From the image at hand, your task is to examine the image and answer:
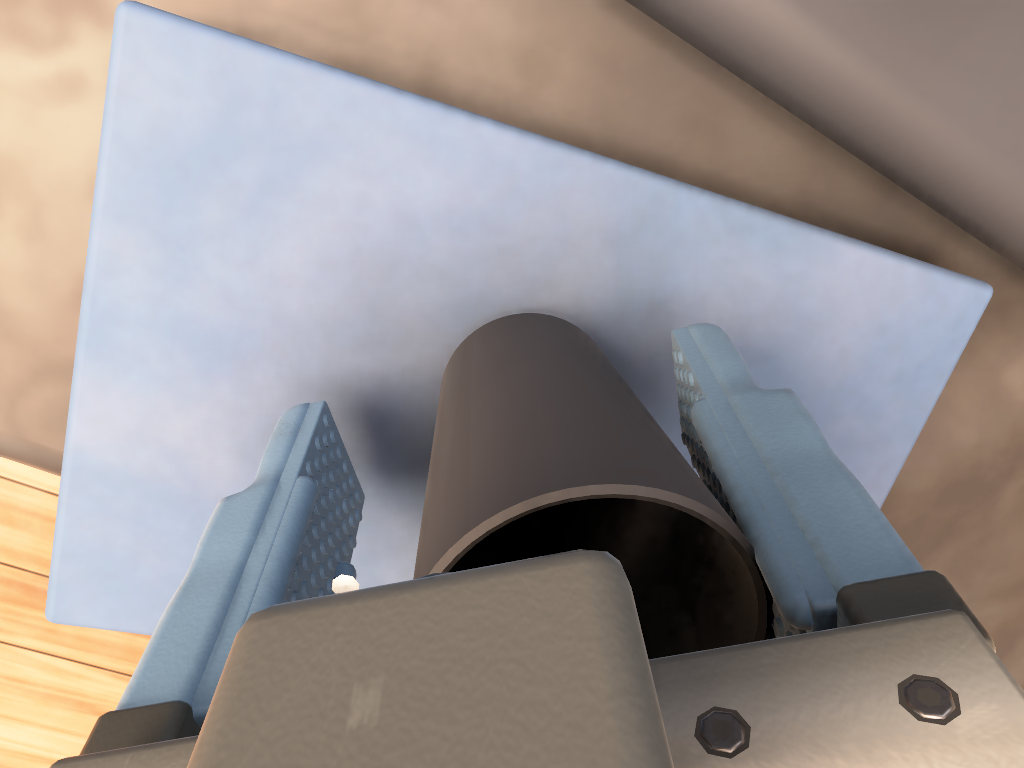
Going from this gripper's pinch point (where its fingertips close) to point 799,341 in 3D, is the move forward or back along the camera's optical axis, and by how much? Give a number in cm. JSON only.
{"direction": "forward", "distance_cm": 2.9}

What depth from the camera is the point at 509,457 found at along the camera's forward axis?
102 mm

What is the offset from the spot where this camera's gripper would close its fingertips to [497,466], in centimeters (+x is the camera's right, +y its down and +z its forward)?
(-0.1, 0.4, -5.7)

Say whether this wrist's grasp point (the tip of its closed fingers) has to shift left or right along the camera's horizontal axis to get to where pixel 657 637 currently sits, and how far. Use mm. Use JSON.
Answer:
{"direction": "right", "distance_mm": 26}

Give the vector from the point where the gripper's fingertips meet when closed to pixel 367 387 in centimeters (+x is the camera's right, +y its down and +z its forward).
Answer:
(-3.4, -0.7, 1.4)

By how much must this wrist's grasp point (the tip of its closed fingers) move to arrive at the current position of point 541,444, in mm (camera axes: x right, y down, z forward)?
(5, 1, -56)

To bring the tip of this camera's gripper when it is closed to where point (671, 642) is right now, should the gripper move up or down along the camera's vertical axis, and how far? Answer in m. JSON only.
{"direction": "down", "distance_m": 0.036}

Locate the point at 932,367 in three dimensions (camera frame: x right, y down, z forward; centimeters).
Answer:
(11.6, -0.5, 19.6)

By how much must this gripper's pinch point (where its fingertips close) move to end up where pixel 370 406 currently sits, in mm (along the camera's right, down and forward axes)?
(-34, -2, 16)

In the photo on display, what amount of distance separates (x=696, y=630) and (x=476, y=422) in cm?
5.0

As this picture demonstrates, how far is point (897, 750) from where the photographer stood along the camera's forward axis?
58 millimetres

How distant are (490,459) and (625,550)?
0.05 meters

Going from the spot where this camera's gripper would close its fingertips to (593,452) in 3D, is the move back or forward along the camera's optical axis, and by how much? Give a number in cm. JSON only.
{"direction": "back", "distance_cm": 6.0}

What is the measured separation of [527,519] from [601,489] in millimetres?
75

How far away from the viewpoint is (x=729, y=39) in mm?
159

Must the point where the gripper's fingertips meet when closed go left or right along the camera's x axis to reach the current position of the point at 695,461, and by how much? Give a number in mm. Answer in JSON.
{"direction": "right", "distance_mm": 38}

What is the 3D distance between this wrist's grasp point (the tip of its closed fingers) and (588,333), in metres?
0.03

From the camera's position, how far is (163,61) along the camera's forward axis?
14.1 cm

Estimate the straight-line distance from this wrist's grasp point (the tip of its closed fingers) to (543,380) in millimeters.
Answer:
35

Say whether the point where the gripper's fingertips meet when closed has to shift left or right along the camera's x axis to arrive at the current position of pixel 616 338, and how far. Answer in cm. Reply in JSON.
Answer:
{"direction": "right", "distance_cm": 2.7}
